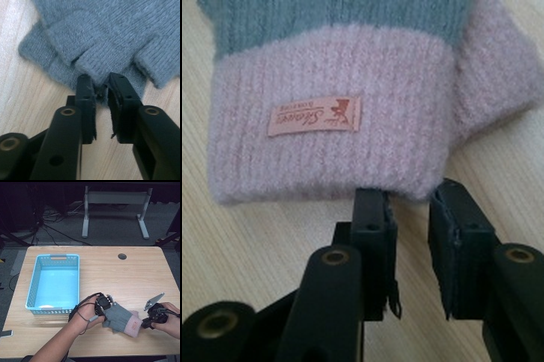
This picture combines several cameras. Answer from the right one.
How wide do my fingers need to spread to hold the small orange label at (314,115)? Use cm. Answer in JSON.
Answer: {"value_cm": 1.1}
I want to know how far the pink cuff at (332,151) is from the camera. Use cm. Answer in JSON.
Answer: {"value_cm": 9.7}
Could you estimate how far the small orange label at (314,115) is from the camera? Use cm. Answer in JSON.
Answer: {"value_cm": 9.9}
